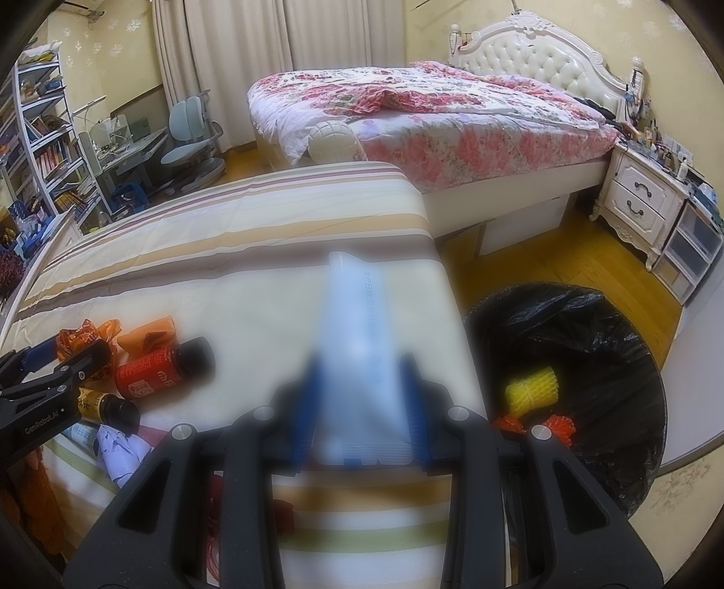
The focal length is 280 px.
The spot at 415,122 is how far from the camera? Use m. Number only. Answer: 0.543
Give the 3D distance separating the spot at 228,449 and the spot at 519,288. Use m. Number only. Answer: 0.285
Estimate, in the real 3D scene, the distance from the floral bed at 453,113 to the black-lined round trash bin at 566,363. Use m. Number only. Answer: 0.647
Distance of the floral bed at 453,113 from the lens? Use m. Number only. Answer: 0.593
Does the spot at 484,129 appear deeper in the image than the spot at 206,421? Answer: Yes
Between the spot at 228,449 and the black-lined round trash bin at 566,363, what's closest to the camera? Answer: spot at 228,449
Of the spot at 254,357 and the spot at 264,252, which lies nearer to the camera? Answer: spot at 254,357
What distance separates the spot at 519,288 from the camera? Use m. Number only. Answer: 0.258
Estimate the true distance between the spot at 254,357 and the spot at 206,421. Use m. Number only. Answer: 0.048
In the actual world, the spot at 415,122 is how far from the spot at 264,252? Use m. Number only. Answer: 0.524
